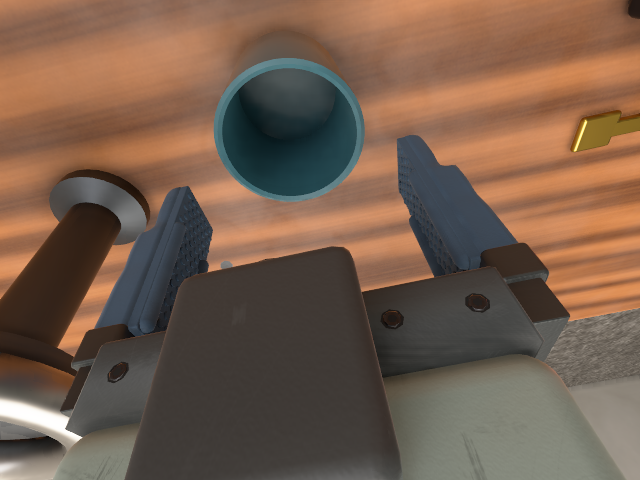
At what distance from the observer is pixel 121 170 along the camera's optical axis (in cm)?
25.0

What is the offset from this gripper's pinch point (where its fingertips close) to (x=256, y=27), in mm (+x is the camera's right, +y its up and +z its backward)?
(-27, 102, -41)

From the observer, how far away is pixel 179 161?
24.9cm

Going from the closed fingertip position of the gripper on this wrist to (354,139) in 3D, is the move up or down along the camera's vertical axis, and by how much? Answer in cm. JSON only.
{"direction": "up", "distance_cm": 2.9}

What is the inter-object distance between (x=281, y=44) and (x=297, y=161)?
0.07 meters

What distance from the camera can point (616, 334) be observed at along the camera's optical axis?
2185mm

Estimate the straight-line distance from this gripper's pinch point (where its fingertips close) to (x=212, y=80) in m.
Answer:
0.11

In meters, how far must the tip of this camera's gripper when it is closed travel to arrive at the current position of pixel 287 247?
0.17

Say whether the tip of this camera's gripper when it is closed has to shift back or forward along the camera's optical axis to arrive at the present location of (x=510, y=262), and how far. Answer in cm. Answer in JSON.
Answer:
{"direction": "back", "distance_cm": 7.3}

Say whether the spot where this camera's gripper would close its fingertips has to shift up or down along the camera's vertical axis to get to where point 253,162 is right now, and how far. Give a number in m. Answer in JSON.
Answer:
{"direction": "up", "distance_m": 0.022}

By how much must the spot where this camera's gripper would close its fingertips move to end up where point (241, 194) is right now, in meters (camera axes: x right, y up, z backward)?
(-0.055, 0.013, -0.118)

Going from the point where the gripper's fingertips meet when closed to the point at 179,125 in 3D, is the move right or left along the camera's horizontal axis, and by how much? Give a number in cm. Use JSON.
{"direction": "left", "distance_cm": 8.8}

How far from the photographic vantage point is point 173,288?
11.8 cm

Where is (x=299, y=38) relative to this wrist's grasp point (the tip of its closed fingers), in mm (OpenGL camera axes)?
(-1, 86, -25)

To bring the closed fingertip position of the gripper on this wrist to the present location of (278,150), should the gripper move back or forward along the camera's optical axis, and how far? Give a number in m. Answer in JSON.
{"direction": "forward", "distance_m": 0.070}

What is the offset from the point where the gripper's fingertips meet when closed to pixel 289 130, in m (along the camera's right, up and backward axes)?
(-0.011, 0.053, -0.079)

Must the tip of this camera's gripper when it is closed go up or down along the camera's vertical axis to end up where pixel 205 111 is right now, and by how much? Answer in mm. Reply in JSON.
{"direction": "up", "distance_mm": 64}

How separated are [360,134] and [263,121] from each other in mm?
90

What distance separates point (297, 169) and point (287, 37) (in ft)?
0.24

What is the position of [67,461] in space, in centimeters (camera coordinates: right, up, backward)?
(-4.6, -4.0, -6.0)
